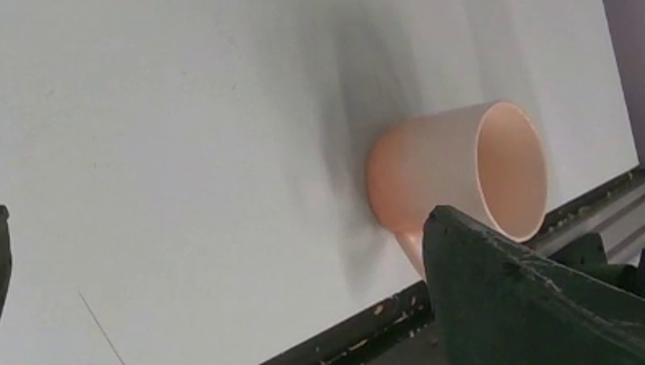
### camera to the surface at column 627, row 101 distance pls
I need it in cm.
86.8 cm or so.

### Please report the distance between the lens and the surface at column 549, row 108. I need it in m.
It's roughly 0.694 m from the lens.

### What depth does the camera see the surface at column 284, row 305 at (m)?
0.425 m.

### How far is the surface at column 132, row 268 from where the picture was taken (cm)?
34.9 cm from the camera.

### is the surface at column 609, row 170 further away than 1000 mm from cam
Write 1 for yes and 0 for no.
0

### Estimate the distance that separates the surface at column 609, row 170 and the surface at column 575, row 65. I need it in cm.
About 11.8 cm apart.

